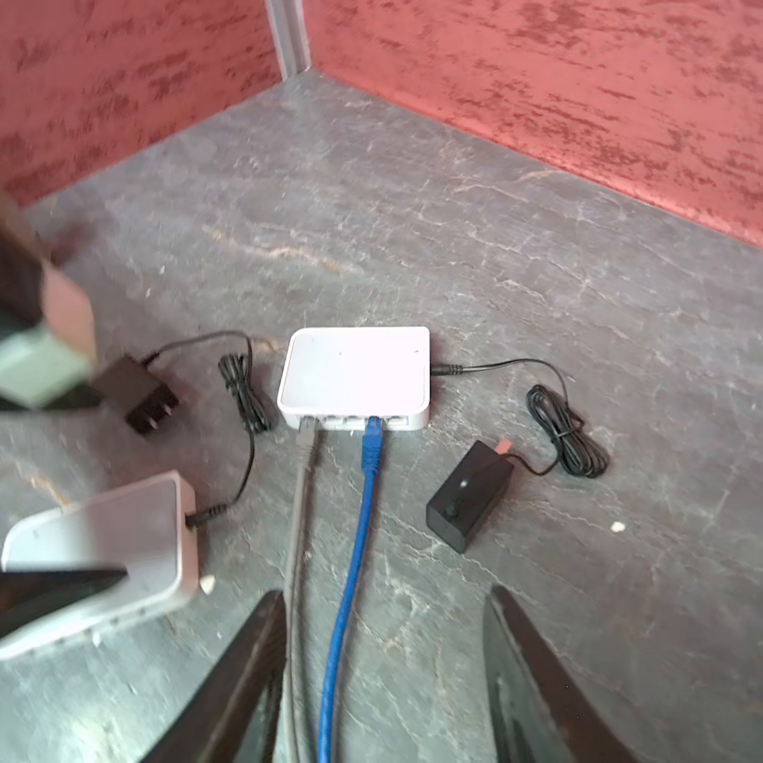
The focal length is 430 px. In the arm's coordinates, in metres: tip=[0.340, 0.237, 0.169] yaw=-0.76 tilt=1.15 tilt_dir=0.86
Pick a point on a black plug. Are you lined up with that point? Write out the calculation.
Black plug: at (468, 496)
Spot straight below the gripper: (403, 687)
Offset right in the image ≈ 0.039 m
Offset up in the image ≈ 0.075 m
Image right, in the arm's axes = (cos(yaw), sin(yaw)) = (cos(-0.76), sin(-0.76)) = (0.725, -0.689)
Image up, in the arm's axes = (-sin(yaw), cos(yaw)) = (0.689, 0.725)
Move = offset right × image right + offset up × image up = 0.039 × (0.725, -0.689) + 0.075 × (0.689, 0.725) = (0.080, 0.028) m
Goal = tip + move = (0.340, 0.237) + (0.080, 0.028) = (0.420, 0.265) m
Length of the move = √(0.080² + 0.028²) = 0.085 m
Lined up (within 0.02 m)? 0.085 ≥ 0.02, so no
